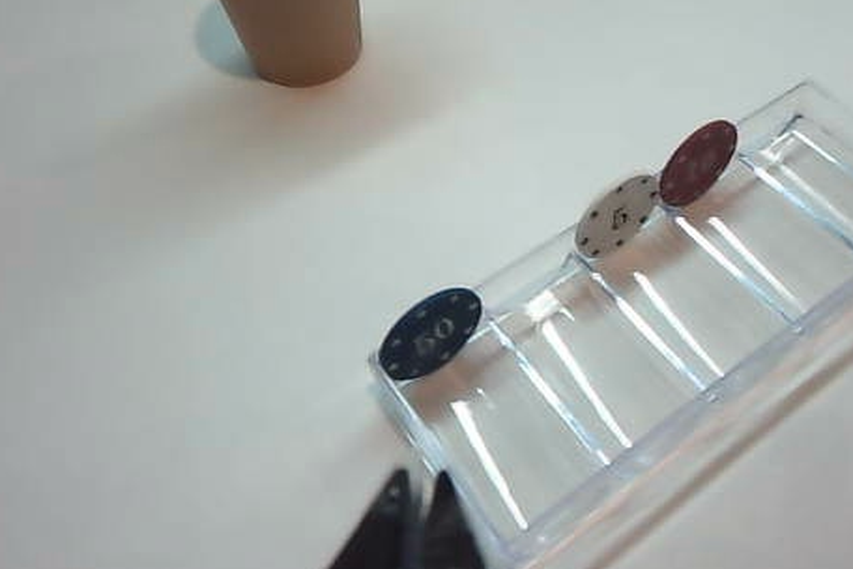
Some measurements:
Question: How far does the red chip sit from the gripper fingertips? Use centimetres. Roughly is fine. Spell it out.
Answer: Twenty-four centimetres.

